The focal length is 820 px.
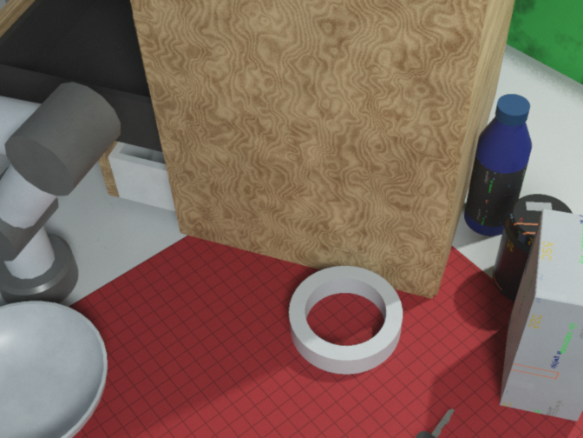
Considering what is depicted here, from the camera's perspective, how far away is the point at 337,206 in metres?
0.75

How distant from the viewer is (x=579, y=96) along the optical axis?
0.98 m

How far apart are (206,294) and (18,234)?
0.19 m

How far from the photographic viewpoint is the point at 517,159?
765 mm

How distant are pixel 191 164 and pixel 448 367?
0.992ft

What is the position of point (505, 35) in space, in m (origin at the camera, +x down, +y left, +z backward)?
(-0.196, -0.228, -0.873)

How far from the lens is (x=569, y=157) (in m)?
0.92

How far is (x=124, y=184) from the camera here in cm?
86.7

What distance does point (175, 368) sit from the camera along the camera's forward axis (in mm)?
760

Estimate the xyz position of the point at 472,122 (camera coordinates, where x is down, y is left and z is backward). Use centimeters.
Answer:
(-8.2, -15.3, -69.1)

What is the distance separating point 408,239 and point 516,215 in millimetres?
99

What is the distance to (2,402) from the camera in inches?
29.10

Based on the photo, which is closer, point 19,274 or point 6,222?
point 6,222

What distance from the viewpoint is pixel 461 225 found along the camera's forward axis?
0.86 meters

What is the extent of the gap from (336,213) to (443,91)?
18.6 centimetres

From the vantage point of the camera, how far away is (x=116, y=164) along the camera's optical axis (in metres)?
0.85

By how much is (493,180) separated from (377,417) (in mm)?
251

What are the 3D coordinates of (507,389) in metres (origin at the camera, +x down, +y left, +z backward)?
(0.146, -0.185, -0.701)

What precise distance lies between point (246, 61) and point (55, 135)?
16.0cm
